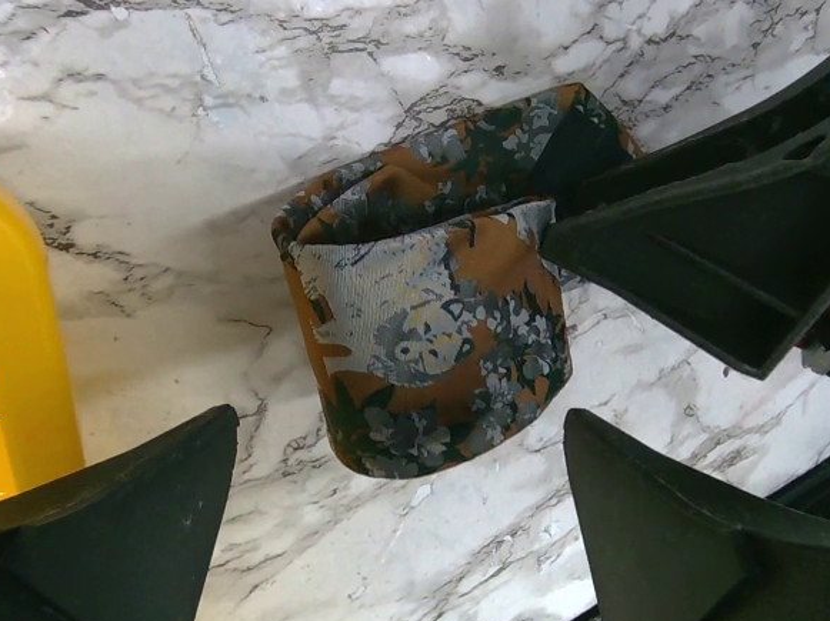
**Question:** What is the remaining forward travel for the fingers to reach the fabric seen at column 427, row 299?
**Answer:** 21 millimetres

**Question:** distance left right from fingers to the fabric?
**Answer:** 8 millimetres right

